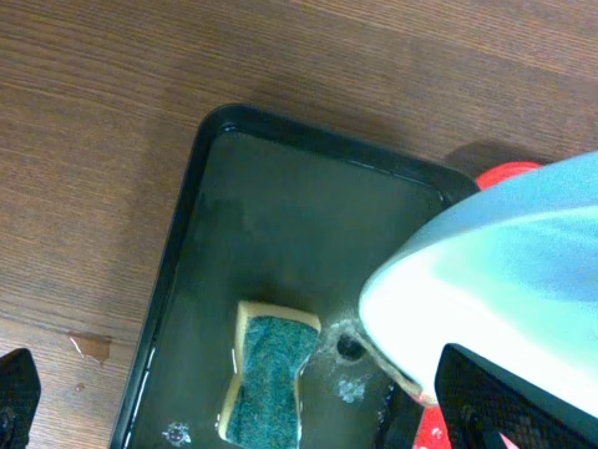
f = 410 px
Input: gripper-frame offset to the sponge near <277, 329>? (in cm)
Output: right: 2 / down: 11 / forward: 14
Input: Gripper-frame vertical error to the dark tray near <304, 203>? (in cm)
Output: down: 4
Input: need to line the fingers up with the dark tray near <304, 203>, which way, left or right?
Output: right
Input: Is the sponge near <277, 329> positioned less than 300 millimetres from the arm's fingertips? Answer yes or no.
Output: Yes
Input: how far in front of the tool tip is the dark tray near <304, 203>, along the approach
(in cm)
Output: 20
